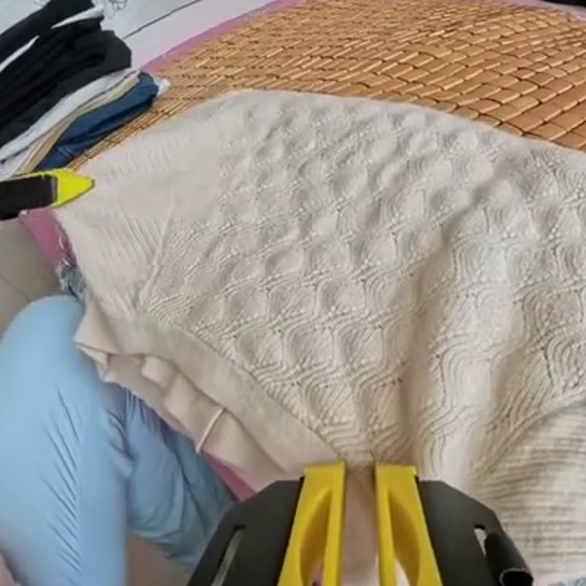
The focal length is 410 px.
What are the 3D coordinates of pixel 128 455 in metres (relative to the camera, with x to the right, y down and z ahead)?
(-0.204, 0.179, 0.460)

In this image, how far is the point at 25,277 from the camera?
1.332m

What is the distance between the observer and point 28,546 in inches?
12.80

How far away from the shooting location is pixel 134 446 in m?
0.472

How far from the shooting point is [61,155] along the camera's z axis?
73.1 cm

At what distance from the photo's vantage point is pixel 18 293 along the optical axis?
134.0 centimetres

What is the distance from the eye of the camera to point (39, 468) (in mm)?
370

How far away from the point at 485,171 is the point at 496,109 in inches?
9.04

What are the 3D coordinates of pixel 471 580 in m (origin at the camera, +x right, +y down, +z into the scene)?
(0.034, 0.052, 0.060)

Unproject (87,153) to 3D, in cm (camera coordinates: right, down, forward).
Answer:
(-36.5, -27.6, 73.2)

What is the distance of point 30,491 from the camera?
35.6 centimetres

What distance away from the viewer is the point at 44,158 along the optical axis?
0.718 meters

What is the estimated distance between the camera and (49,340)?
0.438 meters
